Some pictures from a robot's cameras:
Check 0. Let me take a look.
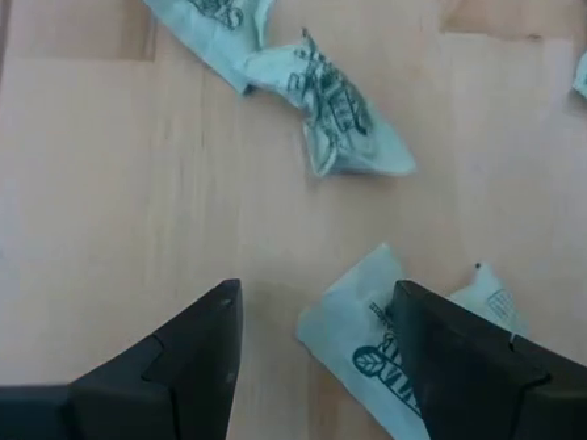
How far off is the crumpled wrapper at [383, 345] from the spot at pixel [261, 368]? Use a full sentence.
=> The crumpled wrapper at [383, 345] lies at a distance from the spot at pixel [261, 368] of about 3.2 cm.
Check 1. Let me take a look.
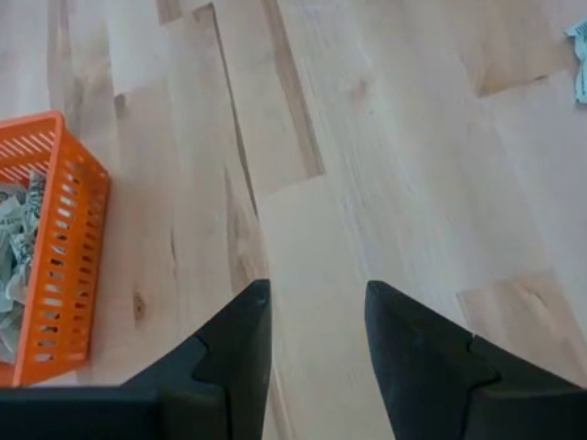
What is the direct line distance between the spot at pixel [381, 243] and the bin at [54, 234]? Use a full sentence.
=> The straight-line distance between the spot at pixel [381, 243] and the bin at [54, 234] is 17.2 cm.
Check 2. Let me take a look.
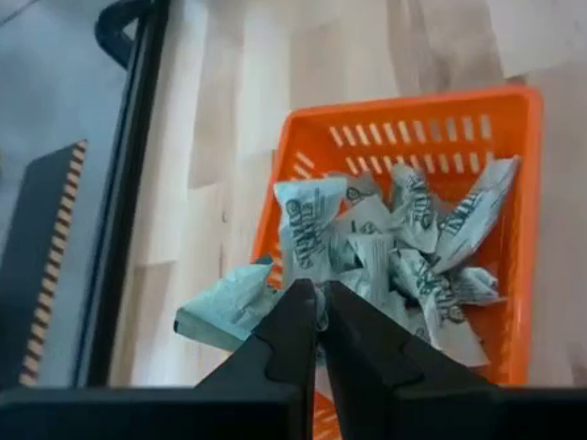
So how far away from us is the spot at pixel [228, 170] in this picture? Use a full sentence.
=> From the viewpoint of this photo, the spot at pixel [228, 170] is 30.4 cm away.
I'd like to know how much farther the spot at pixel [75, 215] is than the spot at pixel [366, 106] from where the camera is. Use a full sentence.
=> The spot at pixel [75, 215] sits deeper in the scene than the spot at pixel [366, 106], by 164.0 cm.
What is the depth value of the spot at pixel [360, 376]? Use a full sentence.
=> Measured from the camera, the spot at pixel [360, 376] is 7.1 cm away.
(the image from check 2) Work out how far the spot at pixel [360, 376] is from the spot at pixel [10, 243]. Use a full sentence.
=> The direct distance between the spot at pixel [360, 376] and the spot at pixel [10, 243] works out to 235.5 cm.
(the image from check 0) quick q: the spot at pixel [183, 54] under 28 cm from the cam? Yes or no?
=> Yes
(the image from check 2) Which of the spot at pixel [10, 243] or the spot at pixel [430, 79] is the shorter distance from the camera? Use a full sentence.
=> Comparing the spot at pixel [10, 243] with the spot at pixel [430, 79], the nearer to the camera is the spot at pixel [430, 79].
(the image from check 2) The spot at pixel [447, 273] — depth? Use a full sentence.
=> The range from the camera to the spot at pixel [447, 273] is 19.0 cm.
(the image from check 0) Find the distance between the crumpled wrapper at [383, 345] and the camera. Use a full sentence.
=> Measured from the camera, the crumpled wrapper at [383, 345] is 10.8 cm away.
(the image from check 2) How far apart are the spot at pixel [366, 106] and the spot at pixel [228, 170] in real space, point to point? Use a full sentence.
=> A straight line from the spot at pixel [366, 106] to the spot at pixel [228, 170] would be 13.6 cm long.
